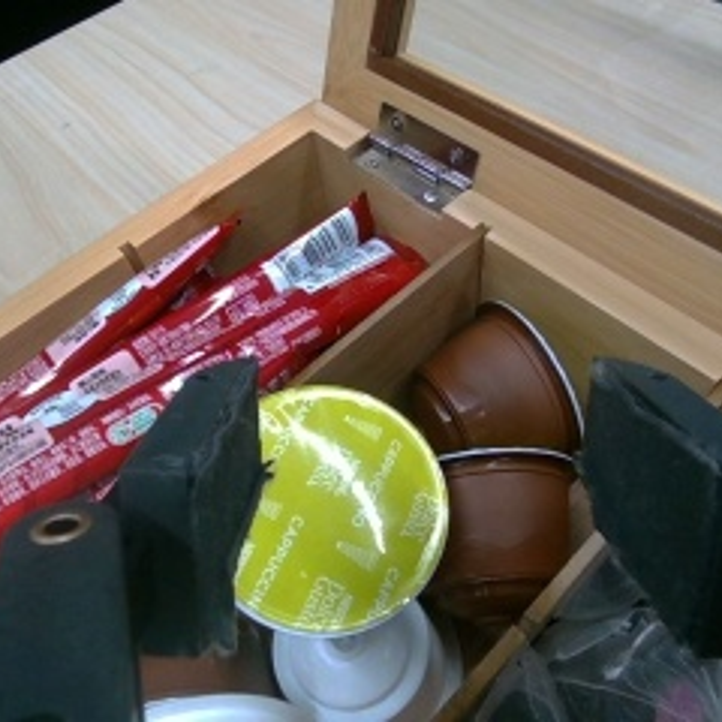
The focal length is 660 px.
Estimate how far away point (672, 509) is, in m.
0.072
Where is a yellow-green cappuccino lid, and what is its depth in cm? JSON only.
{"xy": [347, 536], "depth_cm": 13.3}
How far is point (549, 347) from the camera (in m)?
0.164
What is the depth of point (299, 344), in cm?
16.8
